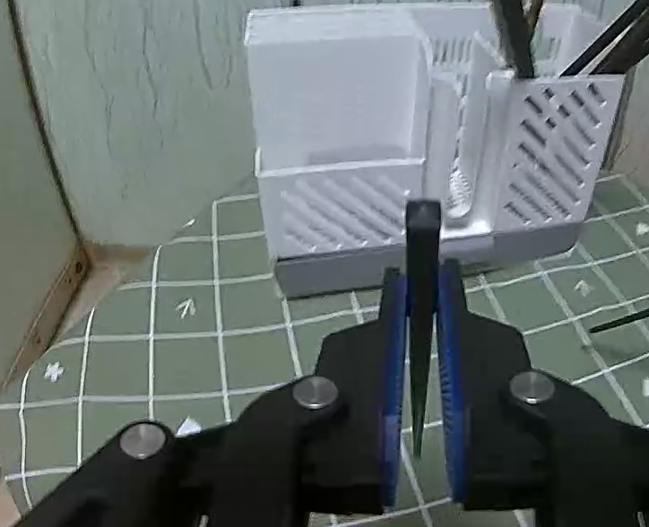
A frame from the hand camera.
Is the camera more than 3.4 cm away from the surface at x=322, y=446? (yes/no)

yes

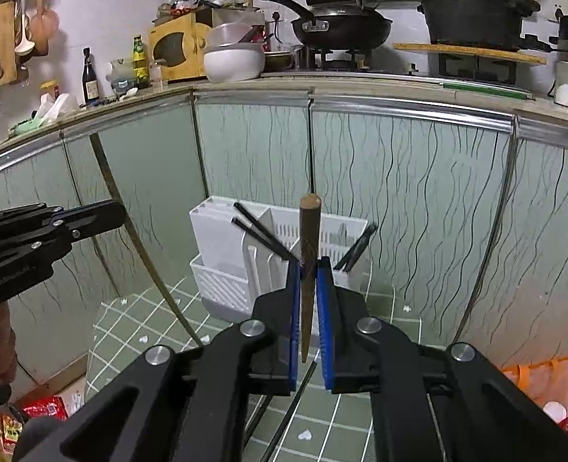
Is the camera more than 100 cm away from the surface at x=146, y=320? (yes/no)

no

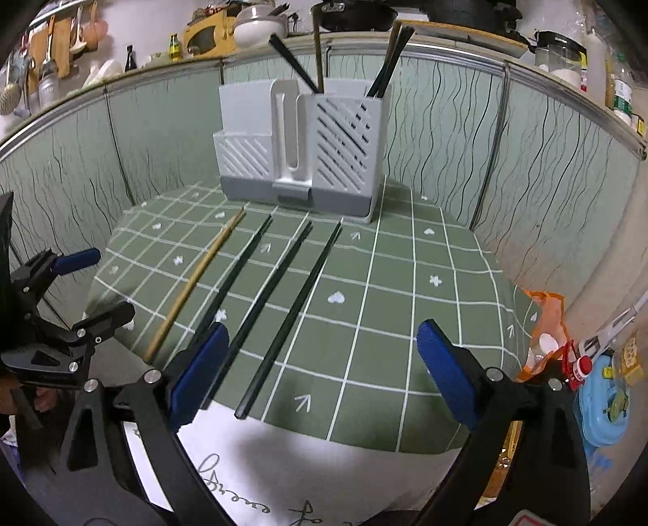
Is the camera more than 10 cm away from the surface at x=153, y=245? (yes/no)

yes

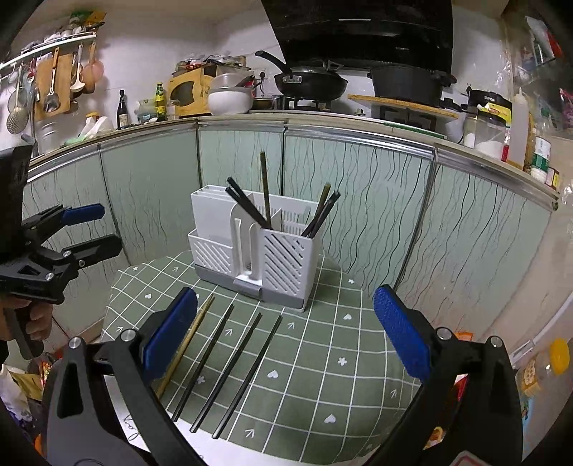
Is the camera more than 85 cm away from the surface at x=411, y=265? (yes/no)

no

